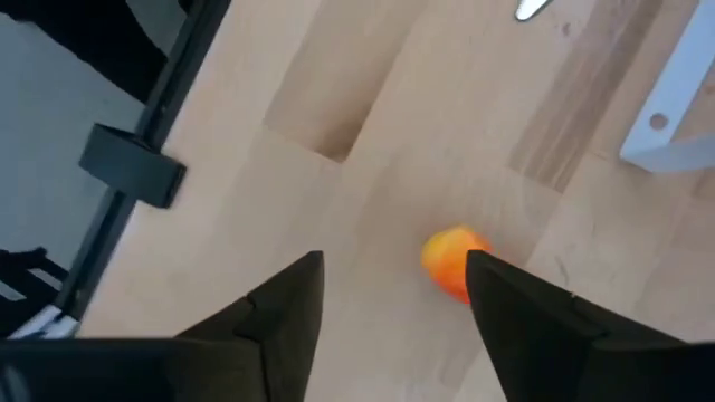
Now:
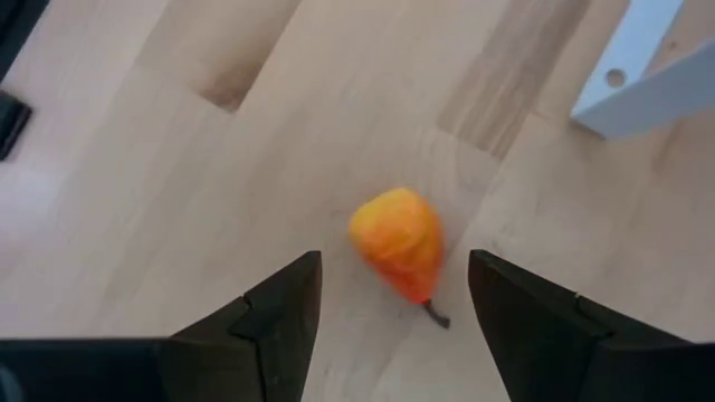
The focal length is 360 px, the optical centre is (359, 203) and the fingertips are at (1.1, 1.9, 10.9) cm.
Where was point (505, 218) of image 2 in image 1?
[567, 240]
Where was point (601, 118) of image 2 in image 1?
[647, 158]
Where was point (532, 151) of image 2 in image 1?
[588, 184]
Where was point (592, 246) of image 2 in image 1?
[643, 260]
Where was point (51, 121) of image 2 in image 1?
[201, 174]
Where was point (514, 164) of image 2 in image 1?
[573, 196]
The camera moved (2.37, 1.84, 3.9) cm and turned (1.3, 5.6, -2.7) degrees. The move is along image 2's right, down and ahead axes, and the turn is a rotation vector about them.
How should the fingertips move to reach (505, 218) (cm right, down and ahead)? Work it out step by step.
In image 1: (567, 240)
Lens distortion: small
Corrected for the turn = (567, 240) rotated by (-1.3, -5.6, 2.7) degrees = (521, 255)
Shift in y = 255 − 218 = 37 px
Pixels from centre = 255 − 203 = 52 px
Depth = (focal length × move down − pixels from centre × move ahead) ÷ shift = (360 × 1.84 − 52 × 3.9) ÷ 37 = (662.4 − 202.8) ÷ 37 = 459.6 ÷ 37 = 12.4 cm
Right of the camera = (x − centre x) × depth ÷ focal length = (505 − 359) × 12.4 ÷ 360 = 5.0 cm
Down from the camera = (y − centre y) × depth ÷ focal length = (218 − 203) × 12.4 ÷ 360 = 0.5 cm
Offset = (right, down, depth) − fingertips = (5.0, 0.5, 12.4) − (1.1, 1.9, 10.9) = (3.9, -1.4, 1.5) cm
Would closing now pinch that exact spot? no
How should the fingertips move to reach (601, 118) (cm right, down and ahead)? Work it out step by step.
In image 1: (647, 158)
Lens distortion: small
Corrected for the turn = (647, 158) rotated by (-1.3, -5.6, 2.7) degrees = (594, 181)
Shift in y = 181 − 118 = 63 px
Pixels from centre = 181 − 203 = -22 px
Depth = (focal length × move down − pixels from centre × move ahead) ÷ shift = (360 × 1.84 − (-22) × 3.9) ÷ 63 = (662.4 − (-85.8)) ÷ 63 = 748.2 ÷ 63 = 11.9 cm
Right of the camera = (x − centre x) × depth ÷ focal length = (601 − 359) × 11.9 ÷ 360 = 8.0 cm
Down from the camera = (y − centre y) × depth ÷ focal length = (118 − 203) × 11.9 ÷ 360 = -2.8 cm
Offset = (right, down, depth) − fingertips = (8.0, -2.8, 11.9) − (1.1, 1.9, 10.9) = (6.9, -4.7, 1.0) cm
Would closing now pinch that exact spot? no
